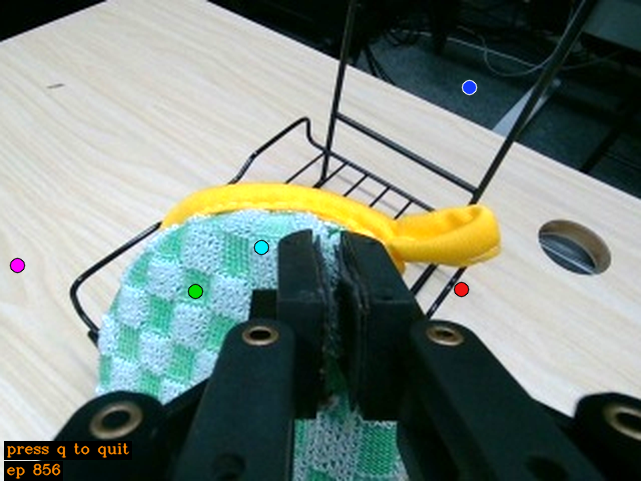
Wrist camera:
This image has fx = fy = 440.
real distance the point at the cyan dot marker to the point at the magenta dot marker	9.5 inches
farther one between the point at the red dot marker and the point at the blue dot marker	The point at the blue dot marker
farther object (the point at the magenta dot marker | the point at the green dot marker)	The point at the magenta dot marker
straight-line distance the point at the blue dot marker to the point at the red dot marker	61.2 inches
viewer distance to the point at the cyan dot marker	4.4 inches
